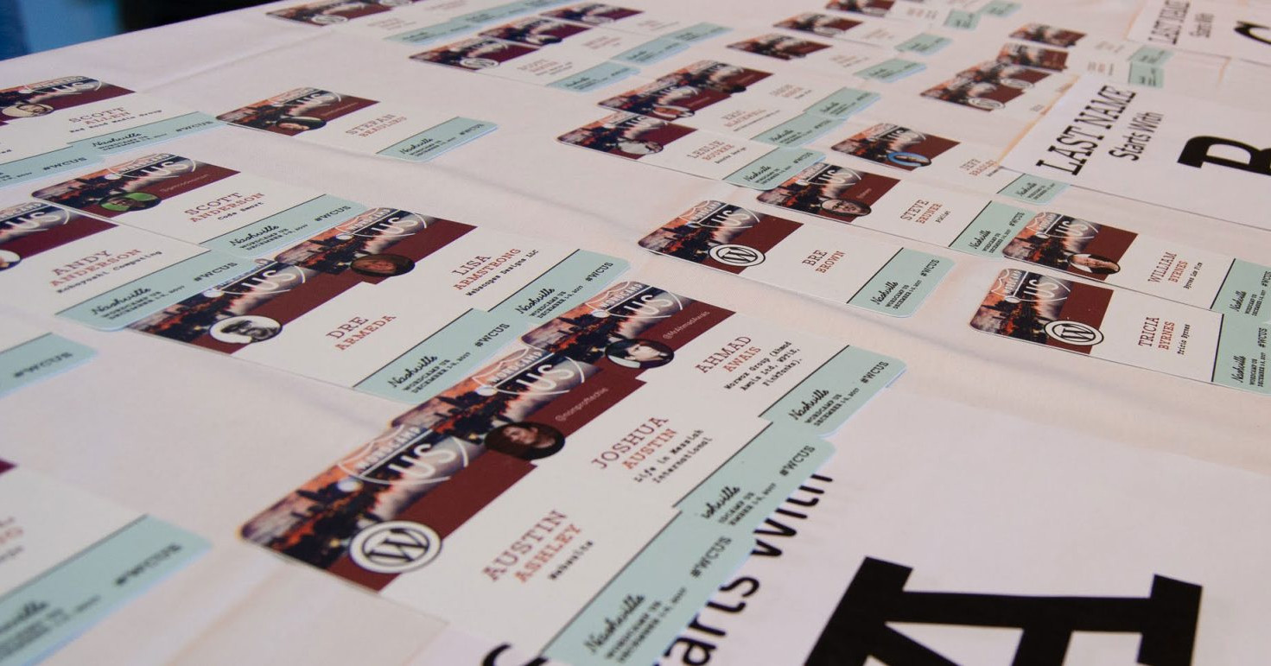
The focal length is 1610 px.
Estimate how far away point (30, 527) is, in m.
0.508
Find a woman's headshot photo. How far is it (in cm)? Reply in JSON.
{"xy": [525, 440], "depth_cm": 56.2}
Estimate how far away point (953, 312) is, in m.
0.679
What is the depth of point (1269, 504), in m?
0.564
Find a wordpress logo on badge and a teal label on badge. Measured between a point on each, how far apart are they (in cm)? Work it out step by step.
Wordpress logo on badge: at (394, 547), depth ≈ 51.1 cm
Teal label on badge: at (156, 290), depth ≈ 64.5 cm
Difference in the image plane ≈ 14.3 cm
Depth difference = 64.5 - 51.1 = 13.4 cm
Distance = sqrt(difference in the image plane^2 + depth difference^2) = sqrt(14.3^2 + 13.4^2) = 19.6 cm
